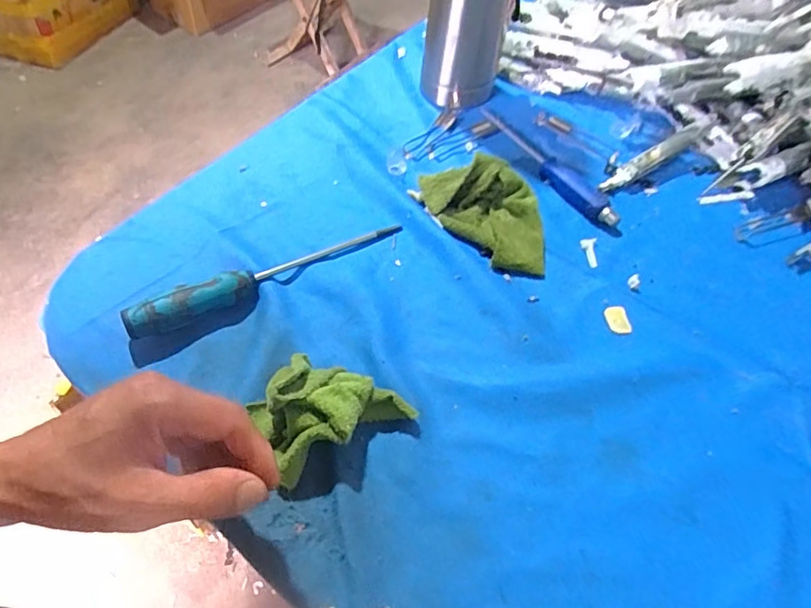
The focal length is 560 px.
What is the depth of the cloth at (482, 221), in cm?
49.0
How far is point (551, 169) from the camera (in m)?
0.531
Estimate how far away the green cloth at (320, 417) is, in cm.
38.2
